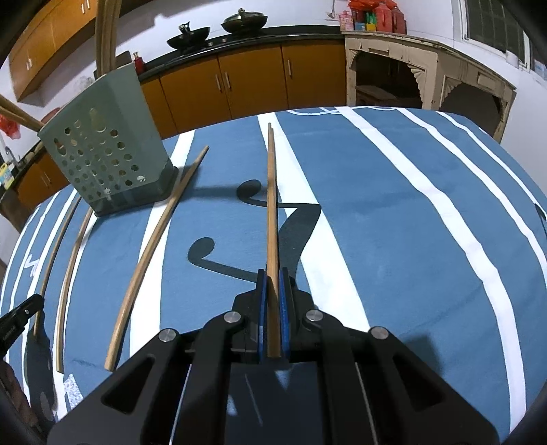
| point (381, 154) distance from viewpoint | 21.1 centimeters |
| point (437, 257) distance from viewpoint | 12.1 centimeters |
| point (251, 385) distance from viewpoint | 9.0 centimeters |
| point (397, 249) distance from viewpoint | 13.3 centimeters |
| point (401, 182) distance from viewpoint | 17.7 centimeters |
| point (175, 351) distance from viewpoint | 5.4 centimeters |
